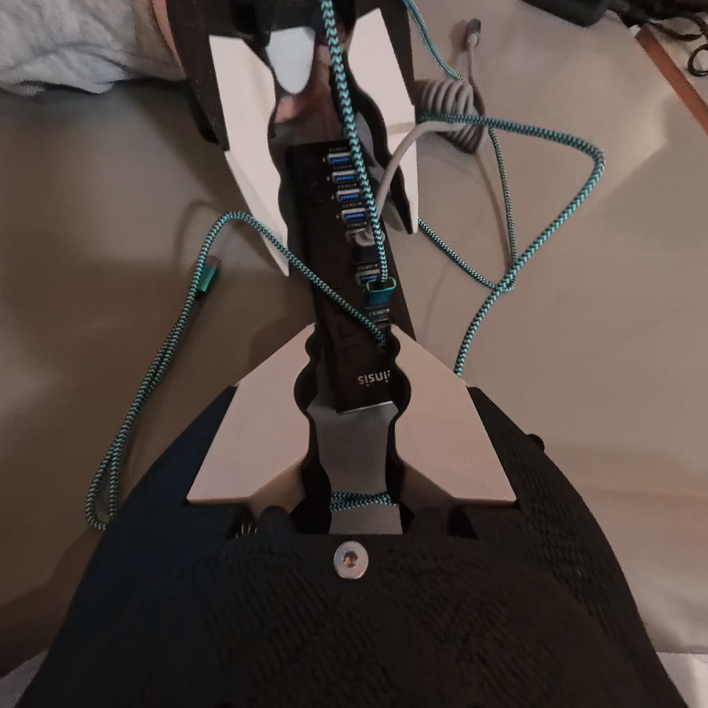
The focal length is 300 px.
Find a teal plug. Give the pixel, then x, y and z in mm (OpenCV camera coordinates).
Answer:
(380, 293), at (13, -30, 148)

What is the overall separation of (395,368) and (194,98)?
19.2 centimetres

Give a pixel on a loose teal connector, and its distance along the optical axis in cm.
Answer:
[207,276], 17.7 cm

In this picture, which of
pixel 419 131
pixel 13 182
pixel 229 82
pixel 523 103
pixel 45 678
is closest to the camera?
pixel 45 678

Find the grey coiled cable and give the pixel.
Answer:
(452,107)

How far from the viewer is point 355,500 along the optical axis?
0.152 meters

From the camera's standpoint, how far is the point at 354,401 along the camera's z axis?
0.149 metres

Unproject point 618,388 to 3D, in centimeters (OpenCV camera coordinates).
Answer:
(16.8, 2.2, 18.9)

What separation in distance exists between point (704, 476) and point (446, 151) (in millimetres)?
272

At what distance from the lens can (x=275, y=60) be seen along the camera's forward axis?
158 mm

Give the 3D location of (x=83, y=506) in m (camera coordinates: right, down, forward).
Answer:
(-0.137, 0.077, 0.150)

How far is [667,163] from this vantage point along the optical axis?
23.8 cm

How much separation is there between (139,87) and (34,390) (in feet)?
0.716

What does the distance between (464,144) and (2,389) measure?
32.4 centimetres

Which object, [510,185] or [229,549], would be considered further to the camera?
[510,185]

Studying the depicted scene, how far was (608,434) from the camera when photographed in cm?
18.2

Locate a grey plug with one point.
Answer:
(362,239)

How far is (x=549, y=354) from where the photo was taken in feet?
0.627

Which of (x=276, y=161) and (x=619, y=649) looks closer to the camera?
(x=619, y=649)

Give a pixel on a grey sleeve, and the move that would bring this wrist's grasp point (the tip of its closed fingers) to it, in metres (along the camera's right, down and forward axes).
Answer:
(57, 46), offset (-0.175, -0.168, 0.022)

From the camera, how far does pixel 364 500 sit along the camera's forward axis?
0.499 ft

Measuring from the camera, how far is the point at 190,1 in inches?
4.73
